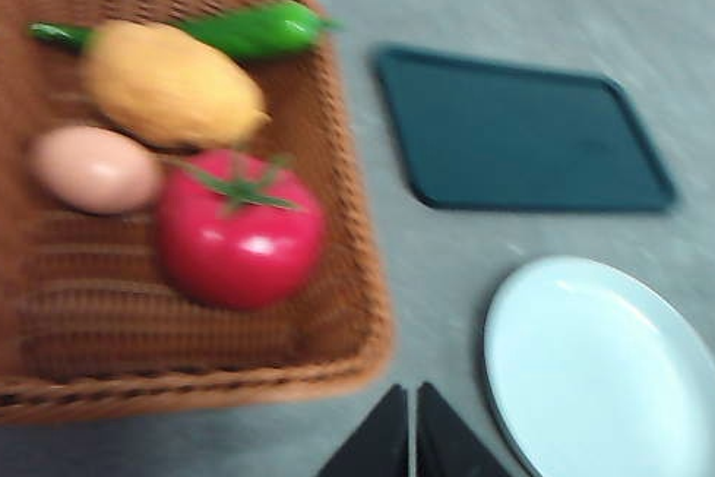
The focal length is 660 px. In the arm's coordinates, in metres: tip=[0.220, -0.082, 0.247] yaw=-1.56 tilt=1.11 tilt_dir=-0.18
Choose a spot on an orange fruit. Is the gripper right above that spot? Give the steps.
Orange fruit: pixel (170, 85)
Spot straight below the gripper: below the picture
Offset right in the picture ~ -0.086 m
Offset up in the picture ~ 0.240 m
Picture right, in the arm's axes = (cos(yaw), sin(yaw)) = (cos(-1.56), sin(-1.56)) = (0.011, -1.000)
Picture up, in the arm's axes = (-sin(yaw), cos(yaw)) = (1.000, 0.011)
Move = offset right * picture right + offset up * picture up = -0.086 * (0.011, -1.000) + 0.240 * (1.000, 0.011) = (0.239, 0.089) m
Target = tip + move = (0.220, -0.082) + (0.239, 0.089) = (0.459, 0.007) m
Distance to move = sqrt(0.239**2 + 0.089**2) = 0.255 m
Lined up (within 0.02 m)? 0.255 >= 0.02, so no
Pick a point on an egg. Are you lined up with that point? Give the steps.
Egg: pixel (95, 168)
Spot straight below the gripper: below the picture
Offset right in the picture ~ -0.108 m
Offset up in the picture ~ 0.189 m
Picture right, in the arm's axes = (cos(yaw), sin(yaw)) = (cos(-1.56), sin(-1.56)) = (0.011, -1.000)
Picture up, in the arm's axes = (-sin(yaw), cos(yaw)) = (1.000, 0.011)
Move = offset right * picture right + offset up * picture up = -0.108 * (0.011, -1.000) + 0.189 * (1.000, 0.011) = (0.188, 0.110) m
Target = tip + move = (0.220, -0.082) + (0.188, 0.110) = (0.408, 0.028) m
Distance to move = sqrt(0.188**2 + 0.110**2) = 0.218 m
Lined up (within 0.02 m)? 0.218 >= 0.02, so no
